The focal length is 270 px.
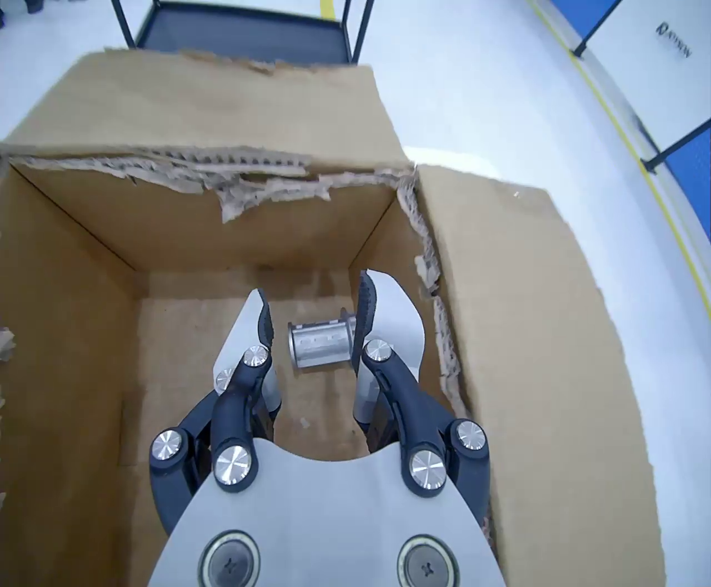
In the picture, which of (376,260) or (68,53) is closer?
(376,260)

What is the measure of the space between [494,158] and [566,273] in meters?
1.64

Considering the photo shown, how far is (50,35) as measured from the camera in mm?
1171

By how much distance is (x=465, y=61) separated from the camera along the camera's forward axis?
1686 mm

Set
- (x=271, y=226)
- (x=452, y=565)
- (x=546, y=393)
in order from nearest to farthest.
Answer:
(x=452, y=565) → (x=546, y=393) → (x=271, y=226)

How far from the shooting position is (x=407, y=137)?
1.35 metres

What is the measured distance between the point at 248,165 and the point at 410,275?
0.387 ft

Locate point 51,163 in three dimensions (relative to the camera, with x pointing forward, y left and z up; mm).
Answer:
(138, 150, 71)

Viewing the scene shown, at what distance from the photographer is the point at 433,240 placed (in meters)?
0.15

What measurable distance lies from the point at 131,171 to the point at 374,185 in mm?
138

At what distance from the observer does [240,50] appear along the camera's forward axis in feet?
3.07

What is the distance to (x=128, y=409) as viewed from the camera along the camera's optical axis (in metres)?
0.23

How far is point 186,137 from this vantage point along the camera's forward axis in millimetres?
146

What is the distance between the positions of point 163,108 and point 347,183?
0.12 meters

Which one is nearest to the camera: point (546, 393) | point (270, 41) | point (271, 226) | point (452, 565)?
point (452, 565)

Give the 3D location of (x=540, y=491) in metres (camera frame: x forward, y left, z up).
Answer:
(0.119, -0.100, -0.094)

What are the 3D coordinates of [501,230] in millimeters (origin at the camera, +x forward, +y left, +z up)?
(162, -106, 39)

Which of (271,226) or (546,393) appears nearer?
(546,393)

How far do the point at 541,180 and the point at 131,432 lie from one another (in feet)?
6.50

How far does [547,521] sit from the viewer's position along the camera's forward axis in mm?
115

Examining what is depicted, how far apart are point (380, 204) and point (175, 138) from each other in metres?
0.13

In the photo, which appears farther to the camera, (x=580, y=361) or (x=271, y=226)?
(x=271, y=226)

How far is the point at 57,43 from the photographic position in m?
1.16
